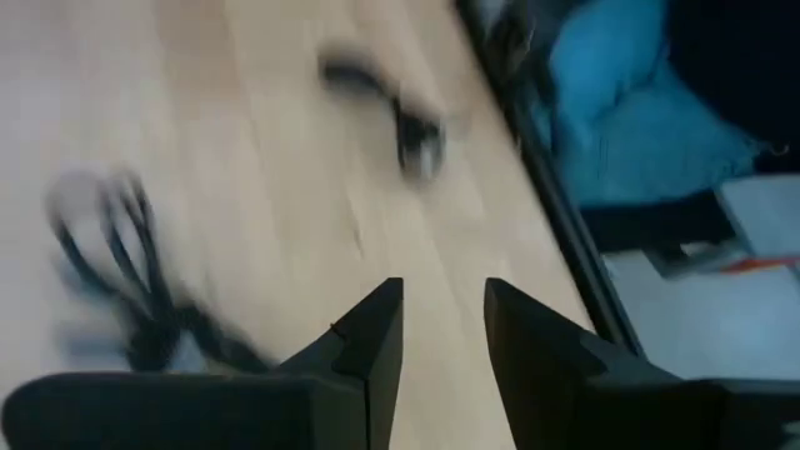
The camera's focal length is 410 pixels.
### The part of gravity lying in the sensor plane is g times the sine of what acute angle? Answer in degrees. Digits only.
28

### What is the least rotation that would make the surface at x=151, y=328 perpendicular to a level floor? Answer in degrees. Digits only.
84

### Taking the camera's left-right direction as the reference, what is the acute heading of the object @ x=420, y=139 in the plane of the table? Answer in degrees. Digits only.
53

